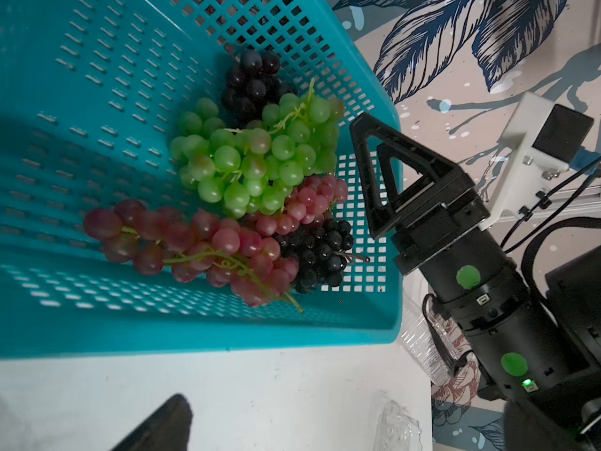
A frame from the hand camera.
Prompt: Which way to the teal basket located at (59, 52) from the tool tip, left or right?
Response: left

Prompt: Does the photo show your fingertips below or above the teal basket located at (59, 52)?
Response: below

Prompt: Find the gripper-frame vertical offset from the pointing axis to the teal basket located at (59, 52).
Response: 9.0 centimetres up

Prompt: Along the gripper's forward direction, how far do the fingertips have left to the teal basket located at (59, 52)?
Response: 15.7 centimetres

